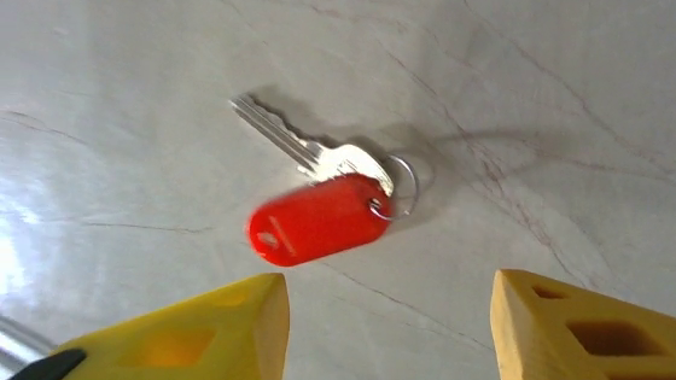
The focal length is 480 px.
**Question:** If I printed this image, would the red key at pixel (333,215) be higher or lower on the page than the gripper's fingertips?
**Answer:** higher

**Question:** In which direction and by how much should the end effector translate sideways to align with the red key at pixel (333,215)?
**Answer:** 1.5 centimeters left

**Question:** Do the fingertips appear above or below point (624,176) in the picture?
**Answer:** below

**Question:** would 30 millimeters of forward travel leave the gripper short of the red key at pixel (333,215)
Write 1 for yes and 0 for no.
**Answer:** 1

